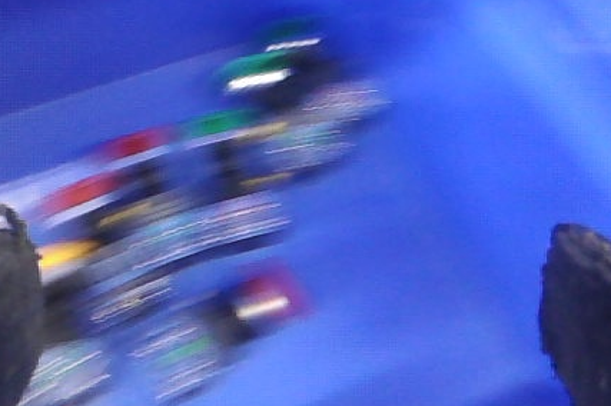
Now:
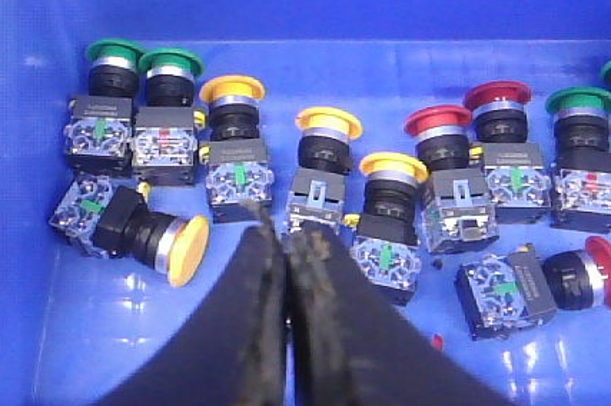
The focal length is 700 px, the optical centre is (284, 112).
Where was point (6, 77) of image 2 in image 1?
out of view
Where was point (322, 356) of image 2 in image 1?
on the gripper
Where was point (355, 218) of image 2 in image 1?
hidden
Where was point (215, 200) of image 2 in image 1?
out of view
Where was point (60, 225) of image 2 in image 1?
out of view
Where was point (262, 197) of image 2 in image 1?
out of view
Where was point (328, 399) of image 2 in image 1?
on the gripper
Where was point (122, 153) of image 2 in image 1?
out of view
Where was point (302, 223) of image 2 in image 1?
out of view
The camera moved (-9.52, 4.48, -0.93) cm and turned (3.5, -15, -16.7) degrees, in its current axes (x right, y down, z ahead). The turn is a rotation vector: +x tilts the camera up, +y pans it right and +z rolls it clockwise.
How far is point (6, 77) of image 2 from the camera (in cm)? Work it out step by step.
Match in image 1: out of view, so can't triangulate
Depth by eye ≈ 31.6 cm
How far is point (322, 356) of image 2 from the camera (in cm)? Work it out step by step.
Match in image 1: it moves with the camera, so can't triangulate
Depth by eye ≈ 8.0 cm
